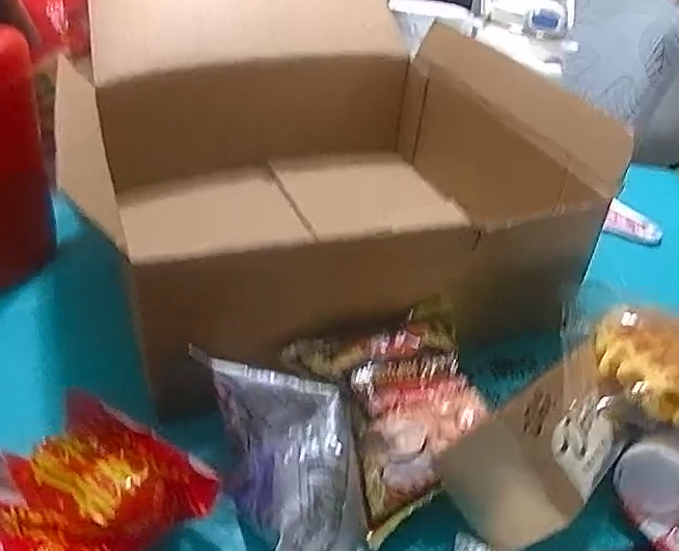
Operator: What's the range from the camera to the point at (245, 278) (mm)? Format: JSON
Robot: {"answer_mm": 247}
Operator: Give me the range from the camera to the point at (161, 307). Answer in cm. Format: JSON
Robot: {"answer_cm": 24.1}
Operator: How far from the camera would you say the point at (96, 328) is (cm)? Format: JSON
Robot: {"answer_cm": 33.0}
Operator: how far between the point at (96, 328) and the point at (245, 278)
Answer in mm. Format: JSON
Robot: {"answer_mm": 129}
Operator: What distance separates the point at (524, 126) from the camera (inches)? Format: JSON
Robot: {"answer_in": 14.5}
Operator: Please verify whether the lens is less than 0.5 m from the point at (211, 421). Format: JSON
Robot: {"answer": true}
